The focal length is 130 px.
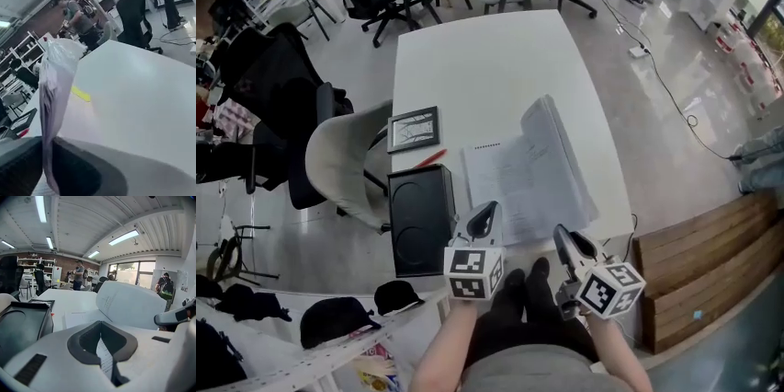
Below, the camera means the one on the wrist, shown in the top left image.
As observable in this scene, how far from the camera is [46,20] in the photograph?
3.50 metres

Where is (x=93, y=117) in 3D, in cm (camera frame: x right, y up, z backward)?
(-1.0, -4.1, -27.7)

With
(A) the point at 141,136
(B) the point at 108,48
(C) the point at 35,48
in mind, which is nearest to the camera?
(A) the point at 141,136

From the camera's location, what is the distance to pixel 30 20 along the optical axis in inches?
133.03

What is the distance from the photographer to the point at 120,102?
0.899 feet

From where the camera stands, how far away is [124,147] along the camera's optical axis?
191 mm

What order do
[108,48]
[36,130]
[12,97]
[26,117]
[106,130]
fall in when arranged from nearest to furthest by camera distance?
[106,130] → [36,130] → [26,117] → [108,48] → [12,97]

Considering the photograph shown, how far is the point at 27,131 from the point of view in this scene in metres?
0.38

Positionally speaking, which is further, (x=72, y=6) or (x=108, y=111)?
(x=72, y=6)

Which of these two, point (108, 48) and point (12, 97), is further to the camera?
point (12, 97)

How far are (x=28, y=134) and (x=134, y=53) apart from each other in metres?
0.42

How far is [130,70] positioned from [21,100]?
104.05 inches

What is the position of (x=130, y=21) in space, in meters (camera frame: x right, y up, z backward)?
(0.412, 0.803, -1.321)

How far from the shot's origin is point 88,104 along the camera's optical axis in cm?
32.5

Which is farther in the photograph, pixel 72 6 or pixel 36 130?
pixel 72 6

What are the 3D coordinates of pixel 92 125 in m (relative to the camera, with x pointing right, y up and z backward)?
(-0.010, -0.054, -0.258)

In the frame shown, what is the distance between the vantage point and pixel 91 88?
1.281 ft

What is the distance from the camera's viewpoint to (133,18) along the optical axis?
1.30m

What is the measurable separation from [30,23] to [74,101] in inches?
176.00

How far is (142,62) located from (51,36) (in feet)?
13.32

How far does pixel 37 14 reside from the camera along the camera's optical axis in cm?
336.8

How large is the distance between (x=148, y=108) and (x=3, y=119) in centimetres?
95.6

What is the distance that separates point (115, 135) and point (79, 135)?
7.3cm
